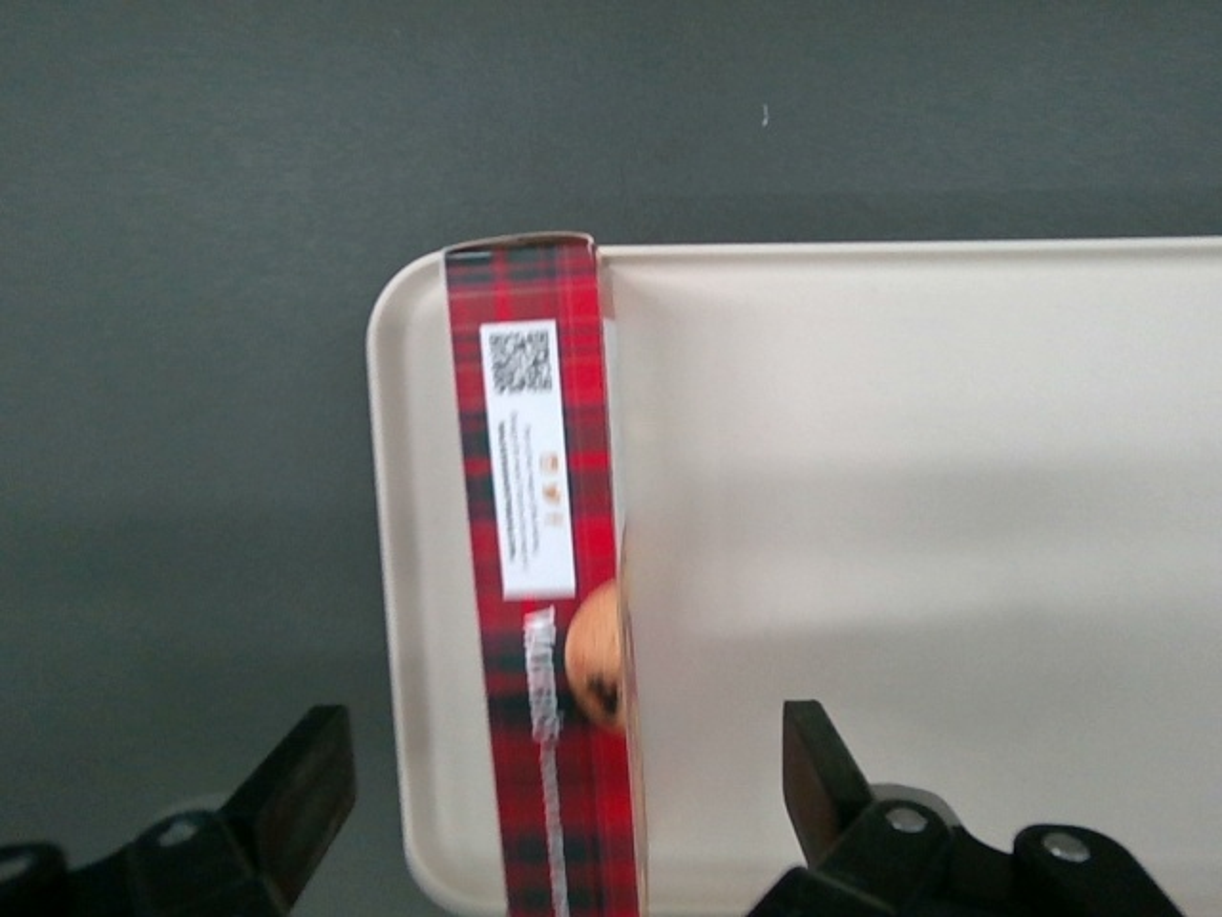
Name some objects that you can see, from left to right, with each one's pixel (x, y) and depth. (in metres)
1. red plaid cookie box: [531, 329]; 0.167 m
2. white plastic tray: [963, 501]; 0.257 m

